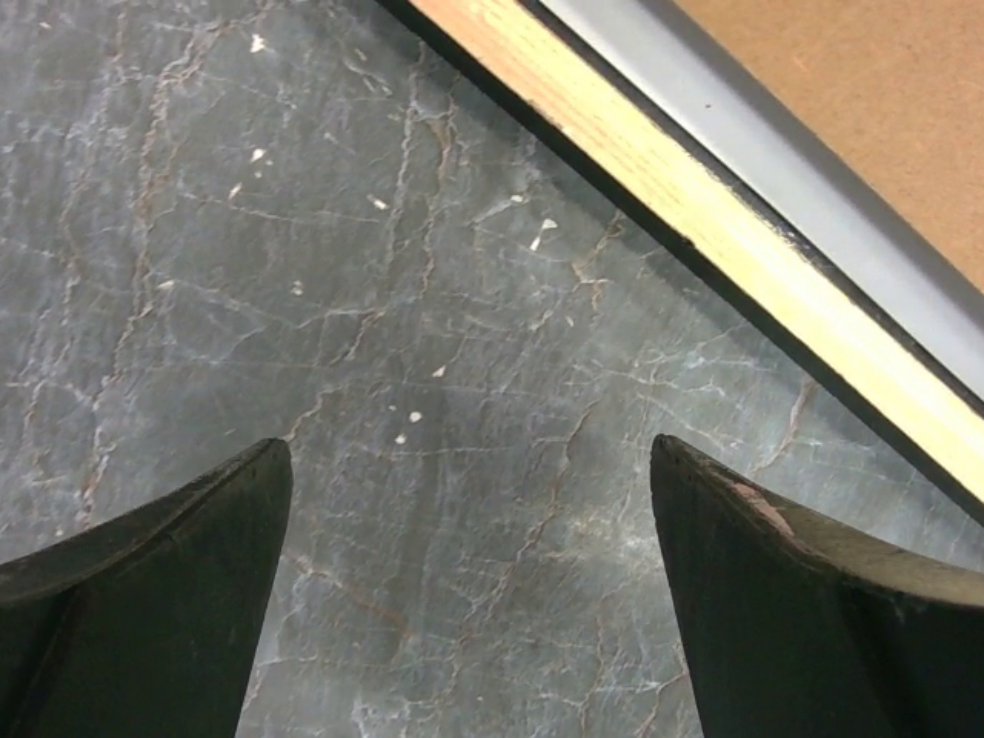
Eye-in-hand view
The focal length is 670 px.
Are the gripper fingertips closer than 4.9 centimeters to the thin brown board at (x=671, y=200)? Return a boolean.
false

